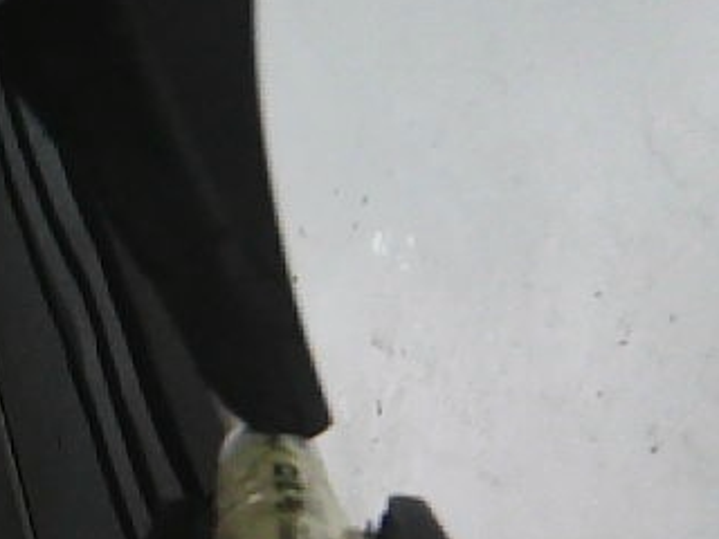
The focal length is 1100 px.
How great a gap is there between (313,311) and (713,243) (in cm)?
10.3

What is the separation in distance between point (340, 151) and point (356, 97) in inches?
0.66

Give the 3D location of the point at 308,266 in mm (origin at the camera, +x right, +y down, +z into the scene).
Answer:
(-14, -1, 304)

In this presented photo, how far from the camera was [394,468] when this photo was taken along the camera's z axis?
0.28 metres

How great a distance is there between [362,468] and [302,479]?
151 mm

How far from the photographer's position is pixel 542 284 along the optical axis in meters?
0.28

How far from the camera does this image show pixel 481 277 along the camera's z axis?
0.28 meters

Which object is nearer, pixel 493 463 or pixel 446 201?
pixel 493 463

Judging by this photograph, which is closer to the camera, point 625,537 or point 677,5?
point 625,537

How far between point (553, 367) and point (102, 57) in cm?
17.1

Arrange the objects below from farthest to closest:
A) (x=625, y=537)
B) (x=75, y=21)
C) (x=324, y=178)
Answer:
1. (x=324, y=178)
2. (x=625, y=537)
3. (x=75, y=21)

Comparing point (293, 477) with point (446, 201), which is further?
point (446, 201)

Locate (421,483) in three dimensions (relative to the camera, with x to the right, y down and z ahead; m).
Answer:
(0.015, 0.053, 0.274)

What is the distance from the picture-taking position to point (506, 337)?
0.908ft

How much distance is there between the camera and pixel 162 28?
0.405ft

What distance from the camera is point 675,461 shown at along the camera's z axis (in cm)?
25.4

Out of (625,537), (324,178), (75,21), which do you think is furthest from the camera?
(324,178)

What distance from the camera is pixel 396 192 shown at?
0.988 ft

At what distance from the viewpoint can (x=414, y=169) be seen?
30.2cm

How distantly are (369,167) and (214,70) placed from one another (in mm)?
179

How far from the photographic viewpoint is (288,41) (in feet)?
1.09

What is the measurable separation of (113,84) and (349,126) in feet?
0.62

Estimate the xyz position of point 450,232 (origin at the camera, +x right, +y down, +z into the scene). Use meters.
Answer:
(0.024, -0.010, 0.292)
